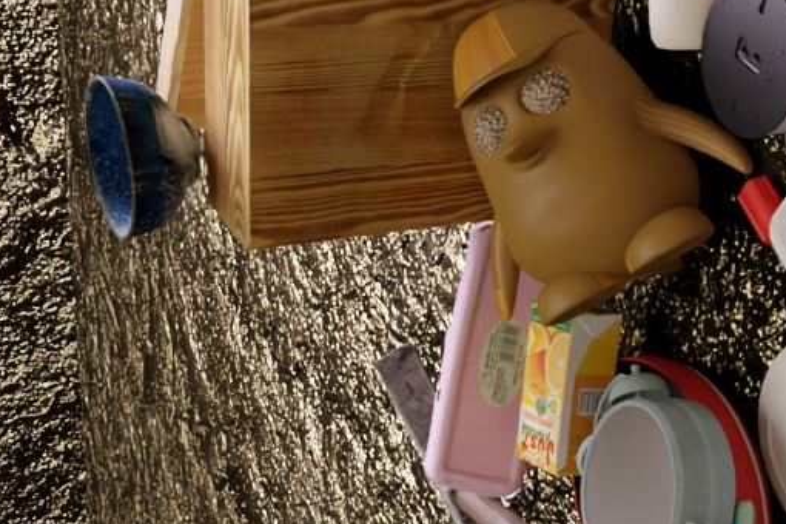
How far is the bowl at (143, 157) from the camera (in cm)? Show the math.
Edge pixels: (125, 78), (125, 239)
Actual size ≈ 11.5 cm
Apparent size = 239 - 78 = 161 px
Focal length ≈ 1410 px
Distance from the camera = focal length · actual size / apparent size = 1410 · 11.5 / 161 = 100.7 cm
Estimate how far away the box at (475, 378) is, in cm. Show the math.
Edge pixels: (491, 226), (448, 490)
Actual size ≈ 20.6 cm
Apparent size = √((491 - 448)² + (490 - 226)²) = 267 px
Distance from the camera = focal length · actual size / apparent size = 1410 · 20.6 / 267 = 108.8 cm
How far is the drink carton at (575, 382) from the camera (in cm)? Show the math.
Edge pixels: (583, 314), (563, 476)
Actual size ≈ 11.6 cm
Apparent size = √((583 - 563)² + (476 - 314)²) = 163 px
Distance from the camera = focal length · actual size / apparent size = 1410 · 11.6 / 163 = 100.3 cm
